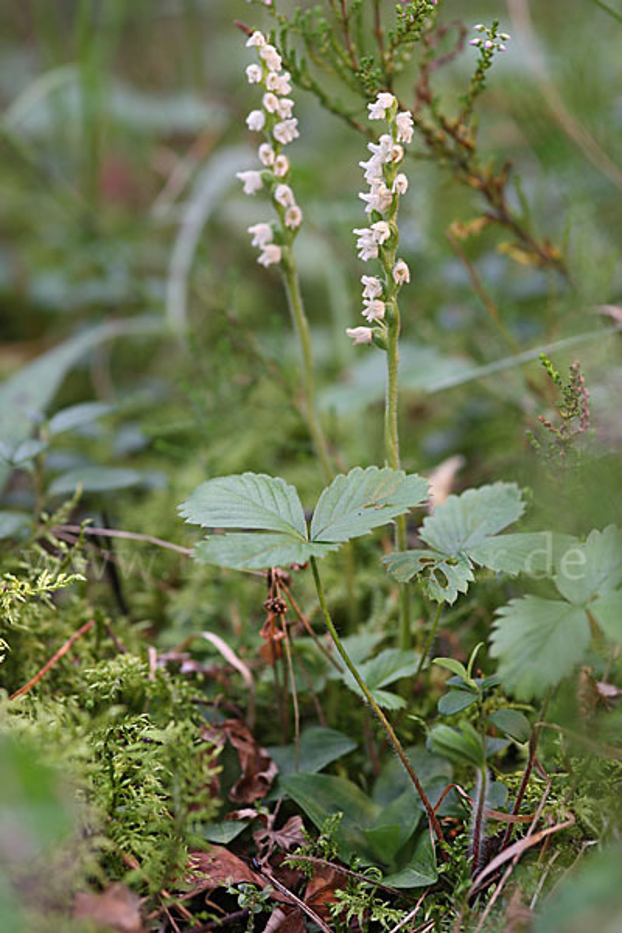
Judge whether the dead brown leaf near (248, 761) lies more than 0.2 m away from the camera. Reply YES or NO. YES.
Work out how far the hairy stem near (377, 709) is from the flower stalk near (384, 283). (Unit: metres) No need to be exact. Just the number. 0.11
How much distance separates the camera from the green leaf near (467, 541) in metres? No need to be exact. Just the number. 0.28
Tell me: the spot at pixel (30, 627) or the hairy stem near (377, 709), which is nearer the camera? hairy stem near (377, 709)
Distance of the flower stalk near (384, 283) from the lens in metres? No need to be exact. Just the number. 0.28
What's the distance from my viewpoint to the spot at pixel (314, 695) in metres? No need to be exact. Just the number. 0.31
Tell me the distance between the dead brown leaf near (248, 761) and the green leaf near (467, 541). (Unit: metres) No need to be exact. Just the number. 0.08
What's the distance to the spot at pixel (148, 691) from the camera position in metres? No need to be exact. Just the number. 0.30
